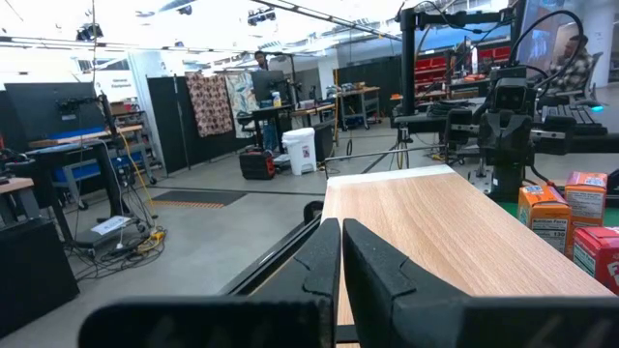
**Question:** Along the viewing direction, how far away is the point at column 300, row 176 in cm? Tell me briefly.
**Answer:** It's about 430 cm away.

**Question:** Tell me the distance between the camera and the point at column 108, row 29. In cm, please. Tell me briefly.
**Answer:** Around 473 cm.

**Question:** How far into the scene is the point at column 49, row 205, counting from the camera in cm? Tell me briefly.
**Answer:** It's roughly 262 cm from the lens.

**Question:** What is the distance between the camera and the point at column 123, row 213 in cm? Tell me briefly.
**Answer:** 328 cm.

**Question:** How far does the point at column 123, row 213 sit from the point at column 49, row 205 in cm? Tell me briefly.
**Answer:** That's roughly 71 cm.

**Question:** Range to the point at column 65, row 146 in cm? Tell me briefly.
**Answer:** Roughly 257 cm from the viewpoint.

